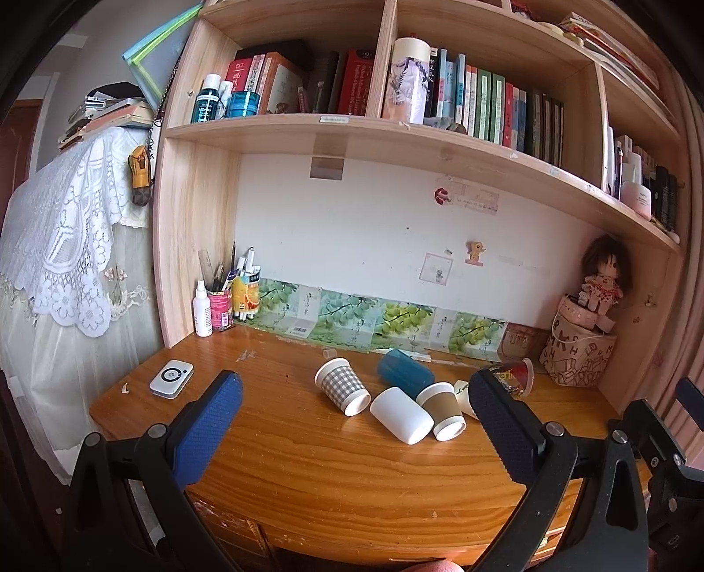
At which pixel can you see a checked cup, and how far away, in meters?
(342, 386), 0.418 meters

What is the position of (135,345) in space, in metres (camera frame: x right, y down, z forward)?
(-0.504, 0.118, 0.468)

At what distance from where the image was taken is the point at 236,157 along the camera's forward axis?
0.596m

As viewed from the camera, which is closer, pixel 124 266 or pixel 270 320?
pixel 124 266

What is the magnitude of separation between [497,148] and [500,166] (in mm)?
65

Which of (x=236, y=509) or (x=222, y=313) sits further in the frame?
(x=222, y=313)

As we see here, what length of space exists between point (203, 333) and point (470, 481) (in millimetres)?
616

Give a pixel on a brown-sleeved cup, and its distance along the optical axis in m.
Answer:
(441, 410), 0.383 m

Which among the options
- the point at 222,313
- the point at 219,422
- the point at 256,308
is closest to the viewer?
the point at 219,422

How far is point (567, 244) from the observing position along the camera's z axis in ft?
1.863

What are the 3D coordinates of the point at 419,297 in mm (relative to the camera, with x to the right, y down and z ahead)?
(171, 8, 677)

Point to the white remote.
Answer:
(170, 373)

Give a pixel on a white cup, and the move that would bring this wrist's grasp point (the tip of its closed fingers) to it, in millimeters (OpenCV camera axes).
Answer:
(401, 415), offset (74, 148, 245)

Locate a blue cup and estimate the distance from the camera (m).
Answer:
(405, 372), 0.490 m

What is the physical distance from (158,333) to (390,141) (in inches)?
25.44

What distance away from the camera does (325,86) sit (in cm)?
42.5

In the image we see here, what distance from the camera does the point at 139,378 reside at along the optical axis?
0.378 meters

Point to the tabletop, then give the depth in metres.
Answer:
[335, 475], 0.304 metres

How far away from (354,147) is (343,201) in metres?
0.185

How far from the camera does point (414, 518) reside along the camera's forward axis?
0.244 meters

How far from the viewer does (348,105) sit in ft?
1.382

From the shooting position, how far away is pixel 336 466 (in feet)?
1.052

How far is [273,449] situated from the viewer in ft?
1.076
